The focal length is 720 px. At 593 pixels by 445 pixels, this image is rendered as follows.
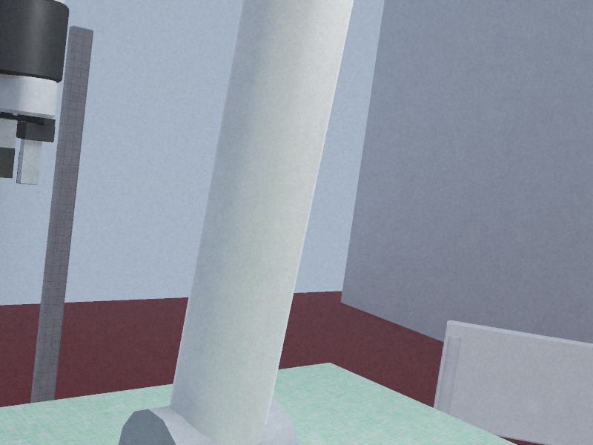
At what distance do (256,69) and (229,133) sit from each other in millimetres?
37

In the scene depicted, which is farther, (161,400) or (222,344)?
(161,400)

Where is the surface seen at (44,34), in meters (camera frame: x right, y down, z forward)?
(-0.235, -0.176, 0.675)

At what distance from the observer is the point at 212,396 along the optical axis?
403mm

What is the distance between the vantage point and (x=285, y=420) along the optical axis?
446 mm

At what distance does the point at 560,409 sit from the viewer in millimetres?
1556

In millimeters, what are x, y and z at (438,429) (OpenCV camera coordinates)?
(173, 253, 881)

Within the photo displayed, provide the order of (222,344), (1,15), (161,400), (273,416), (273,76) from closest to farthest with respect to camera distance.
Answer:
(273,76) < (222,344) < (273,416) < (1,15) < (161,400)

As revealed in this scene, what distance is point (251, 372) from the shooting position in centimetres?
40.5

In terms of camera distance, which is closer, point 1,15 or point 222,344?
point 222,344

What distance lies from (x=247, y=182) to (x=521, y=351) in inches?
51.82

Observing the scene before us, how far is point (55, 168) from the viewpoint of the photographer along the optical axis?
283.7 cm

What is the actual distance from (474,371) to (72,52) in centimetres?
199.6

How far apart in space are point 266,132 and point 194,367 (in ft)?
0.45

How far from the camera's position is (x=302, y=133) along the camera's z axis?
1.257ft

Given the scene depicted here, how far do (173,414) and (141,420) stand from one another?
0.02 meters

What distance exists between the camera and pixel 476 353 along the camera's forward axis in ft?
5.16

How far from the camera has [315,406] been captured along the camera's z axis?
0.90 m

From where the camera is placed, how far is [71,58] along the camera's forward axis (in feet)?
9.13

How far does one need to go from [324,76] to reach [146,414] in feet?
0.71

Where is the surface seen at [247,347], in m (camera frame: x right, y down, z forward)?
(-0.027, 0.069, 0.400)

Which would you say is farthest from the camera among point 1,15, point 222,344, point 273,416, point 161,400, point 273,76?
point 161,400

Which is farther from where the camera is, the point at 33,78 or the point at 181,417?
the point at 33,78
